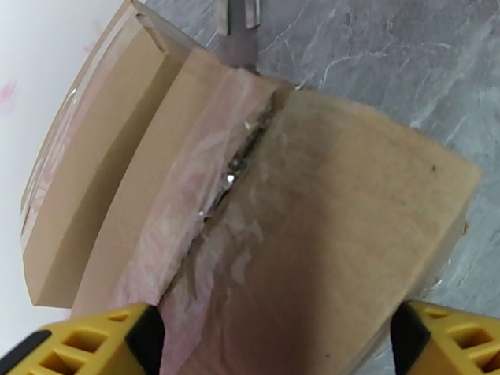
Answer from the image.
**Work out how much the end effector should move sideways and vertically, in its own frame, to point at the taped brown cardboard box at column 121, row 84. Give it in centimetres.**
9.1 cm left, then 4.3 cm up

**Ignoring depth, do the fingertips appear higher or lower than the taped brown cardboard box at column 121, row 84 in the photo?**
lower

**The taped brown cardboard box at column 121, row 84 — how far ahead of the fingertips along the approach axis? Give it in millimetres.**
112 mm

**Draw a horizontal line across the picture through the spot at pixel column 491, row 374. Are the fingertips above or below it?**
above

